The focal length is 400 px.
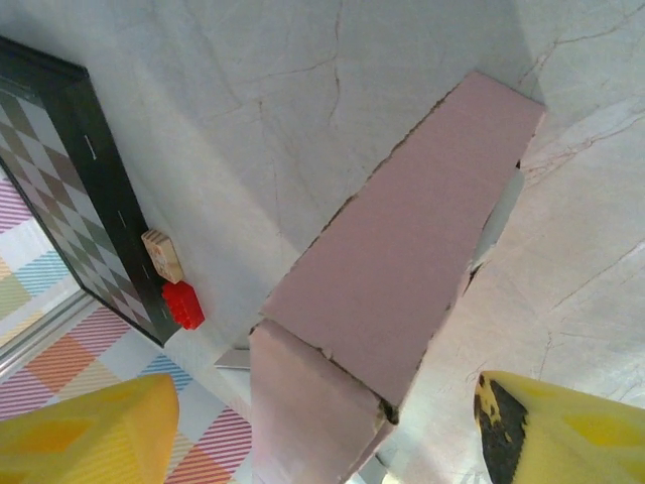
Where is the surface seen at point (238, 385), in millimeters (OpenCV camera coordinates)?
(-95, 170, 472)

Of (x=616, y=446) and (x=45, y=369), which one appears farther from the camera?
(x=45, y=369)

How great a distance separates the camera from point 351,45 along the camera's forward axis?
6.72 inches

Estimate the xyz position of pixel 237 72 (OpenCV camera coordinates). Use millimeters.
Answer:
(-44, -94, 216)

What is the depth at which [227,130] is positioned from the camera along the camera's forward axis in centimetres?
25.1

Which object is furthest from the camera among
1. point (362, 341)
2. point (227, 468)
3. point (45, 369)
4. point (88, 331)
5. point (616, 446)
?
point (88, 331)

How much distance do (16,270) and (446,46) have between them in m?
0.771

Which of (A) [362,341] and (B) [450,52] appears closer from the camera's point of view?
(A) [362,341]

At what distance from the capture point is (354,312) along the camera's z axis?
89 mm

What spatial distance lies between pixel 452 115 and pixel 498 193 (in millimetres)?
33

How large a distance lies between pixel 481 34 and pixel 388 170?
74mm

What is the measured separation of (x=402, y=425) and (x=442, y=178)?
12.47 inches

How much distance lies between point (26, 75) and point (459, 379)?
38.7cm

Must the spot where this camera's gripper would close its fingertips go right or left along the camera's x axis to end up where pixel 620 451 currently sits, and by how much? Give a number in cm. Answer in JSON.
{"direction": "right", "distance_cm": 4.6}

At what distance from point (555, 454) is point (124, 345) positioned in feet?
2.862

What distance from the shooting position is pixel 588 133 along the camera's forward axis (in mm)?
141

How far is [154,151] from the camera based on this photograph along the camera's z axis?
316 mm

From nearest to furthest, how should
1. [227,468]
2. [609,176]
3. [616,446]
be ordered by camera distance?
[616,446] → [609,176] → [227,468]

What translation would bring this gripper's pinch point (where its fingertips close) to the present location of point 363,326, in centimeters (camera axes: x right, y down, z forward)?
(0.9, -1.7, -0.5)

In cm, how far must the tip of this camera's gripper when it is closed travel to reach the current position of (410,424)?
30.1

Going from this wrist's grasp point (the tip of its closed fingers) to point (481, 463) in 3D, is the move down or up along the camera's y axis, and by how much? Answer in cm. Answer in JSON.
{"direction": "down", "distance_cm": 14.8}

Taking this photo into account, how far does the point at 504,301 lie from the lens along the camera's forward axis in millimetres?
209

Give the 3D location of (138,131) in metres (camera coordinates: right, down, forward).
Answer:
(-0.142, -0.088, 0.311)

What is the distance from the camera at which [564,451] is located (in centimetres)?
6.0

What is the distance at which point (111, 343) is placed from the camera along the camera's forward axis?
0.799m

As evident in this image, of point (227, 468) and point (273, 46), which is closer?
point (273, 46)

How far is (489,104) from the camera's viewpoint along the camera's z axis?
0.134 metres
